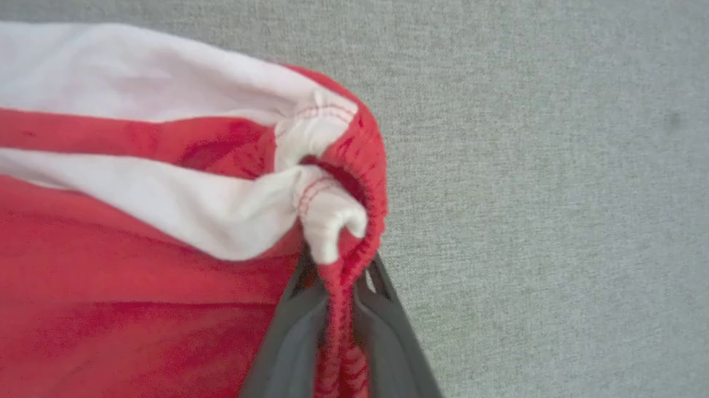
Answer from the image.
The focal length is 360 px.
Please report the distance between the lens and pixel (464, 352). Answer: 152 mm
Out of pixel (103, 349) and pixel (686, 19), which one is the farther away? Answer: pixel (686, 19)
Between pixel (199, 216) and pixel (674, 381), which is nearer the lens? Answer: pixel (199, 216)
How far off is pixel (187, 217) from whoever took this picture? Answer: 110 mm
